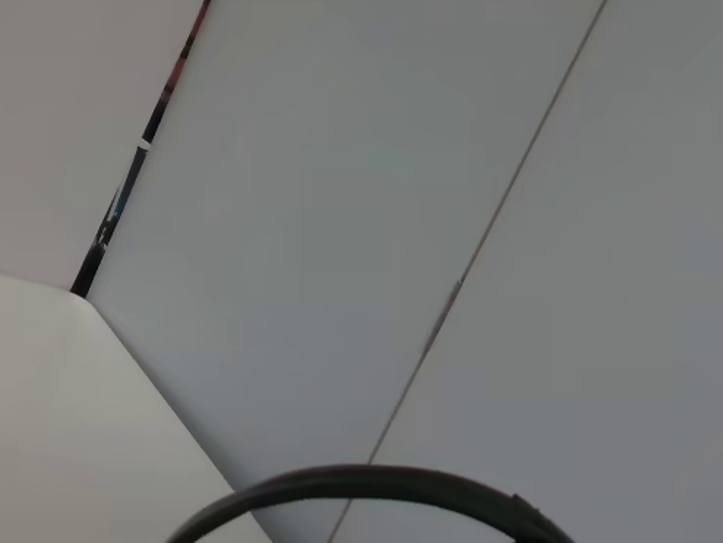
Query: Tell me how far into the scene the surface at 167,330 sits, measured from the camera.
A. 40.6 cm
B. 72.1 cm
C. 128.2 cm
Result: B.
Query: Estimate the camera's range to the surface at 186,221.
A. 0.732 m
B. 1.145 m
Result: A.
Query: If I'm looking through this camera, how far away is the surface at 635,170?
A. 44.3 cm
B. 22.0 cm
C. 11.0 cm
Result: A.
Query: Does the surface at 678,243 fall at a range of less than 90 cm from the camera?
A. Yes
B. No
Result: A.
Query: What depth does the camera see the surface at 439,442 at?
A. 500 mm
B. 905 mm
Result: A.
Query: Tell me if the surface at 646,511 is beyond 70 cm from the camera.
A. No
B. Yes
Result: A.
